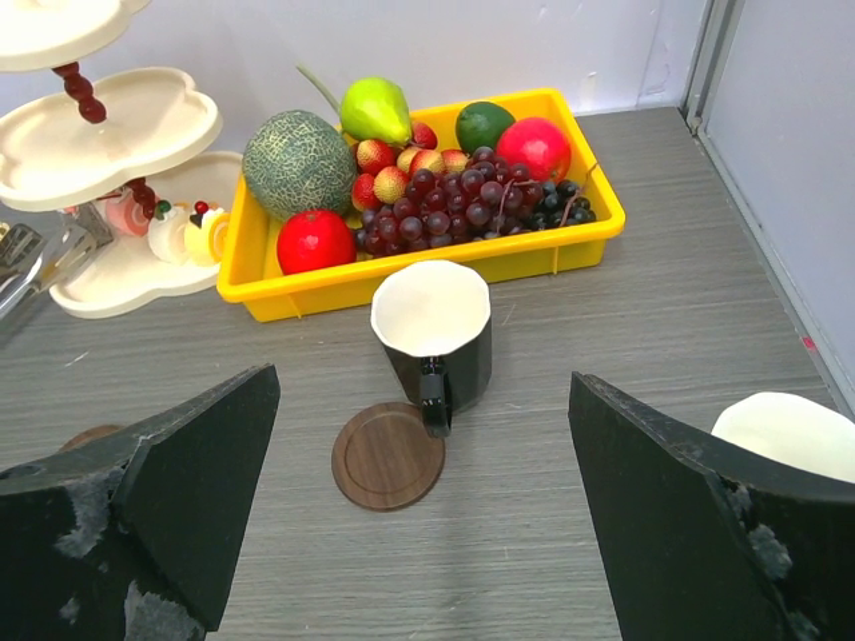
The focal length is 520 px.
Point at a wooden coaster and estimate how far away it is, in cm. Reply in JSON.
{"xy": [388, 461], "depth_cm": 40.4}
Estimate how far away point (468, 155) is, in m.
0.581
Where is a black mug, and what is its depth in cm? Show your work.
Pixel: (432, 323)
Endpoints: (410, 266), (477, 401)
Size in pixels = sqrt((477 - 410)^2 + (401 - 266)^2) = 151 px
Real size: about 11.5 cm
Depth = focal length * real size / size in pixels = 520 * 11.5 / 151 = 39.6 cm
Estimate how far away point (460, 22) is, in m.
0.614
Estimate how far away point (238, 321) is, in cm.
52.5
